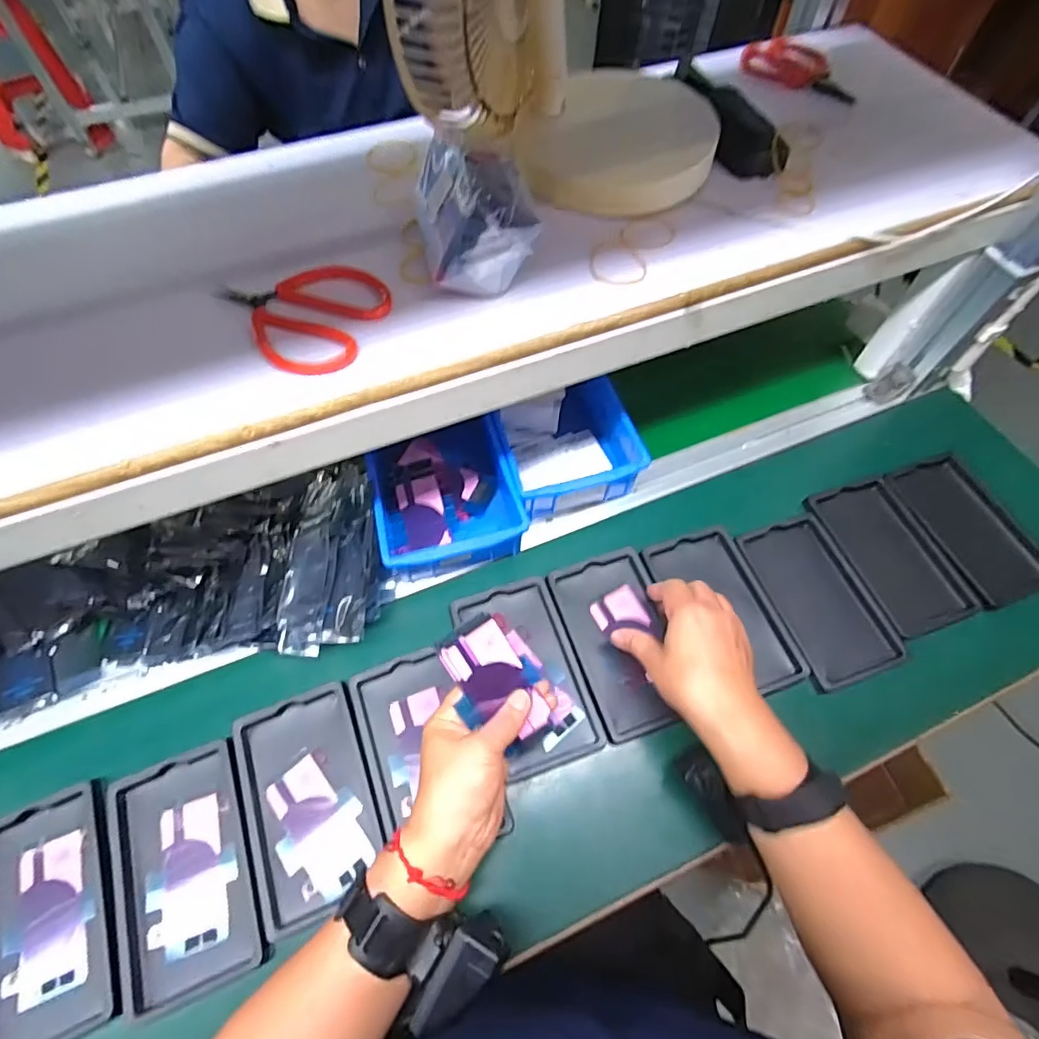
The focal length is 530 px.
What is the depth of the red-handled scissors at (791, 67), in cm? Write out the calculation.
Edge pixels: (740, 58), (855, 99)
Real size across the view ≈ 12.4 cm
Size in the image = √((855 - 740)² + (99 - 58)²) = 122 px
Distance = focal length · real size / size in the image = 530 · 12.4 / 122 = 53.9 cm
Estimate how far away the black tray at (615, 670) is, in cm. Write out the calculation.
Edge pixels: (588, 562), (652, 730)
Real size across the view ≈ 16.4 cm
Size in the image = √((652 - 588)² + (730 - 562)²) = 180 px
Distance = focal length · real size / size in the image = 530 · 16.4 / 180 = 48.3 cm
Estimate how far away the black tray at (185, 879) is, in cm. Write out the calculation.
Edge pixels: (160, 764), (197, 993)
Real size across the view ≈ 17.3 cm
Size in the image = √((197 - 160)² + (993 - 764)²) = 232 px
Distance = focal length · real size / size in the image = 530 · 17.3 / 232 = 39.5 cm
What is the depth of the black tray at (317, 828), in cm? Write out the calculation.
Edge pixels: (292, 699), (328, 915)
Real size across the view ≈ 17.5 cm
Size in the image = √((328 - 292)² + (915 - 699)²) = 219 px
Distance = focal length · real size / size in the image = 530 · 17.5 / 219 = 42.4 cm
